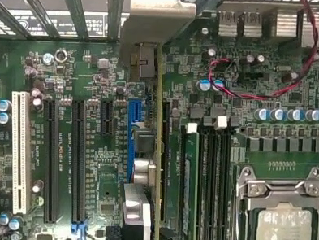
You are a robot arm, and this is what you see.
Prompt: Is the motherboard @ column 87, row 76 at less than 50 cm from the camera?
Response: Yes.

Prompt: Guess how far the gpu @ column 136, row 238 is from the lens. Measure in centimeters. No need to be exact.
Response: 12 cm.

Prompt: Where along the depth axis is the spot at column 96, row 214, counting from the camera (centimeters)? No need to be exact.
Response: 23 cm.

